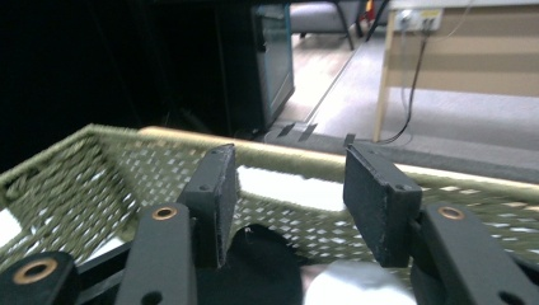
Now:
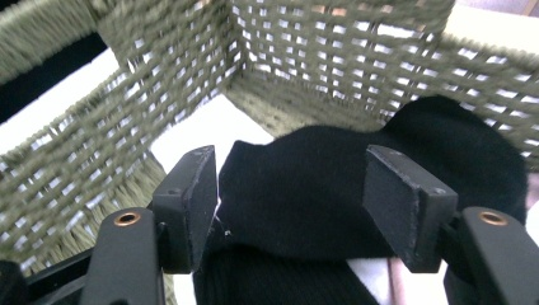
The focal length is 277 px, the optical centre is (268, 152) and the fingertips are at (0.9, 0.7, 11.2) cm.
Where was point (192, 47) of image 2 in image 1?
[90, 205]
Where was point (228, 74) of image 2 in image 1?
[123, 218]
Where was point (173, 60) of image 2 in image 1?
[72, 218]
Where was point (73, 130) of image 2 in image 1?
out of view
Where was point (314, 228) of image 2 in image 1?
out of view
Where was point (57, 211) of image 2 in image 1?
out of view
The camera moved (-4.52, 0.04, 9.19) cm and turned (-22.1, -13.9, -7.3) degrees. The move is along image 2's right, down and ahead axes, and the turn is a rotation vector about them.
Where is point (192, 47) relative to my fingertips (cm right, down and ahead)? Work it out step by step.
Same point in image 1: (90, 205)
Lens distortion: small
Corrected for the turn = (90, 205) rotated by (22.1, 13.9, 7.3) degrees = (174, 80)
Parallax in y = 80 - 47 = 33 px
Pixels from centre = 80 - 152 = -72 px
Depth = (focal length * move down - pixels from centre * move ahead) / parallax = (277 * 0.04 - (-72) * 9.19) / 33 = (11.08 - (-661.68)) / 33 = 672.76 / 33 = 20.4 cm
Right of the camera = (x - centre x) * depth / focal length = (192 - 268) * 20.4 / 277 = -5.6 cm
Down from the camera = (y - centre y) * depth / focal length = (47 - 152) * 20.4 / 277 = -7.7 cm
Offset = (right, down, depth) - fingertips = (-5.6, -7.7, 20.4) - (0.9, 0.7, 11.2) = (-6.5, -8.4, 9.2) cm
Would closing now pinch that exact spot? no
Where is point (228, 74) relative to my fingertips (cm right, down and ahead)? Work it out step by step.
Same point in image 1: (123, 218)
Lens distortion: small
Corrected for the turn = (123, 218) rotated by (22.1, 13.9, 7.3) degrees = (201, 95)
Parallax in x = 201 - 228 = -27 px
Pixels from centre = 201 - 268 = -67 px
Depth = (focal length * move right - pixels from centre * move ahead) / parallax = (277 * (-4.52) - (-67) * 9.19) / (-27) = (-1252.04 - (-615.73)) / (-27) = -636.31 / (-27) = 23.6 cm
Right of the camera = (x - centre x) * depth / focal length = (228 - 268) * 23.6 / 277 = -3.4 cm
Down from the camera = (y - centre y) * depth / focal length = (74 - 152) * 23.6 / 277 = -6.6 cm
Offset = (right, down, depth) - fingertips = (-3.4, -6.6, 23.6) - (0.9, 0.7, 11.2) = (-4.3, -7.3, 12.4) cm
Would closing now pinch that exact spot? no
